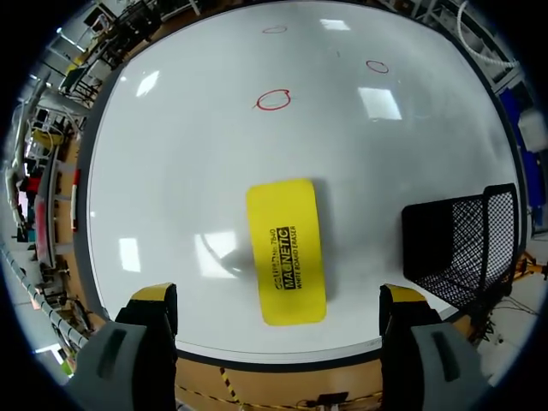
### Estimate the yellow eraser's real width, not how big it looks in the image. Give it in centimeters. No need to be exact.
5 cm

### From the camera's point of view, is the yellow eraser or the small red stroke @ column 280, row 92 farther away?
The small red stroke

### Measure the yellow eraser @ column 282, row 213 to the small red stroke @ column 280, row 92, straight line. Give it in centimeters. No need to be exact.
13 cm

